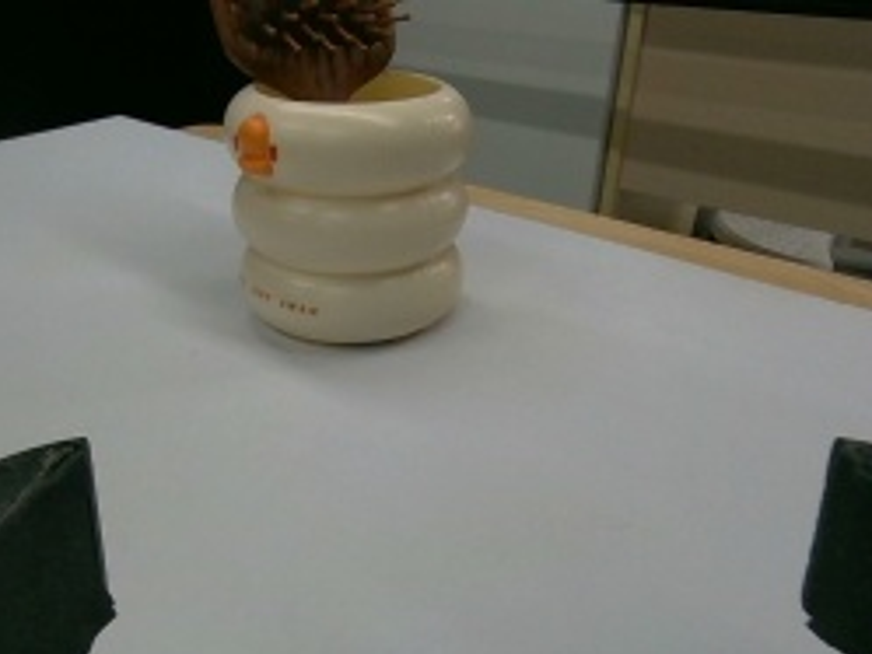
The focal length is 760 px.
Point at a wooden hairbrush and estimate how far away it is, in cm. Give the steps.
Pixel: (309, 43)
Endpoints: (225, 50), (393, 50)
Apparent size = 393 − 225 = 168 px
Actual size ≈ 6.9 cm
Depth = focal length × actual size ÷ apparent size = 760 × 6.9 ÷ 168 = 31.2 cm
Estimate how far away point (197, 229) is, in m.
0.455
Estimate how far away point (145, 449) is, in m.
0.270
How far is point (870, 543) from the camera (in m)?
0.082
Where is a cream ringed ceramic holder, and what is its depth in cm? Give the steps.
Pixel: (351, 197)
Endpoints: (346, 103), (366, 340)
Apparent size = √((366 − 346)² + (340 − 103)²) = 238 px
Actual size ≈ 9.4 cm
Depth = focal length × actual size ÷ apparent size = 760 × 9.4 ÷ 238 = 30.0 cm
